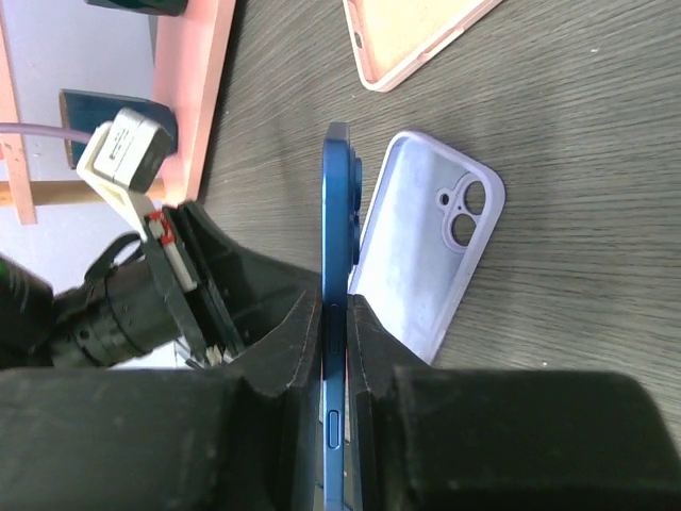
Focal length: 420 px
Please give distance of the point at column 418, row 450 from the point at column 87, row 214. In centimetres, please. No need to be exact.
77
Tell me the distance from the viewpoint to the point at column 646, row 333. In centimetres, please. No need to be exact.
15
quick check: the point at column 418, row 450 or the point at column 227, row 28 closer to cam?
point at column 418, row 450
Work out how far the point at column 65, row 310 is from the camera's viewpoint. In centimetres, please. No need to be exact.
23
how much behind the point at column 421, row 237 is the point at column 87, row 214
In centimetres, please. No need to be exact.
44
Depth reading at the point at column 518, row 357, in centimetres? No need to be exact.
19
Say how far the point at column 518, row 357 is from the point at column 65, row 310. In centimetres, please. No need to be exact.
24
